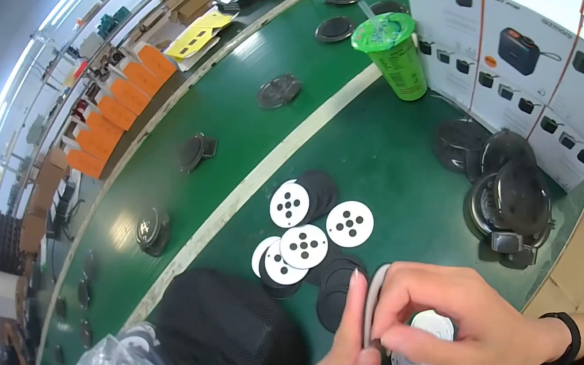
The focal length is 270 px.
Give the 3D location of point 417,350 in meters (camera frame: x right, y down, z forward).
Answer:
(0.064, 0.085, 0.108)

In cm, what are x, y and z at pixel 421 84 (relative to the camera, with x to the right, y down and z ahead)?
(18.7, -15.4, 35.4)

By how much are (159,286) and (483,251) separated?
0.541 meters

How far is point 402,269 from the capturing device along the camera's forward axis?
0.134 metres

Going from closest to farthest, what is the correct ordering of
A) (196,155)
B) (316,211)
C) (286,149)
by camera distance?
(316,211) → (286,149) → (196,155)

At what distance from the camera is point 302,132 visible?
0.444m

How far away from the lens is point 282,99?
1.639 feet

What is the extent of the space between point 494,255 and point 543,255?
7.7 cm

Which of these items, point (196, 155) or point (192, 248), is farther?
point (196, 155)

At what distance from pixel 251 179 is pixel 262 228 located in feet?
0.292

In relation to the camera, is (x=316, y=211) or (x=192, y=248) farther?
(x=192, y=248)

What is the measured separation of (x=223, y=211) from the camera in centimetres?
44.8

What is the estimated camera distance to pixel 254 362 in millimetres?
249

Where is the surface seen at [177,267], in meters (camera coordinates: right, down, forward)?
(-0.213, 0.147, 0.446)

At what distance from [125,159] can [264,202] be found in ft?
1.754

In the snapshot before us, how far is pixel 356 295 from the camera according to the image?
0.462 feet

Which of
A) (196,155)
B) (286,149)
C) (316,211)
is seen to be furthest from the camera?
(196,155)

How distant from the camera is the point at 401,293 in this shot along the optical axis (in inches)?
5.03

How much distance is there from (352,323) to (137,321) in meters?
0.523

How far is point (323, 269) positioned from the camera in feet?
1.095

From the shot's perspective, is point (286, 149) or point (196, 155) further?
point (196, 155)

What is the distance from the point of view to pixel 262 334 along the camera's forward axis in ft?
0.913

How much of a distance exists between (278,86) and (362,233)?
0.343 metres
